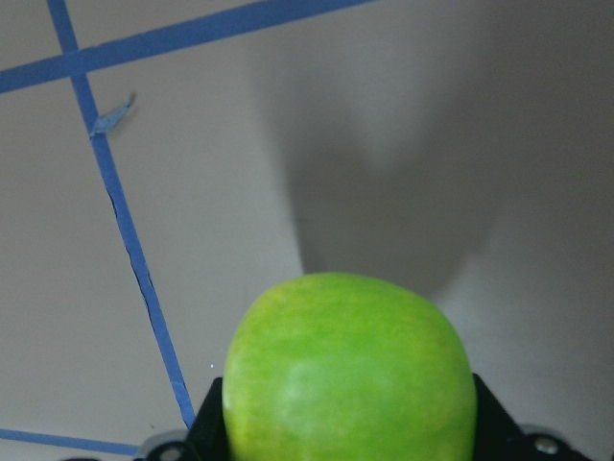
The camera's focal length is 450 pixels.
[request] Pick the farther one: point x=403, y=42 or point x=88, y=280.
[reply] Probably point x=88, y=280.
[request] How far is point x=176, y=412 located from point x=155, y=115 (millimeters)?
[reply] Looks like 173 mm.
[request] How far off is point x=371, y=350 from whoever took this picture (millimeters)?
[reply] 129 mm or so.
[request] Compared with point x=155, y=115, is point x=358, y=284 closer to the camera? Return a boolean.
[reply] true
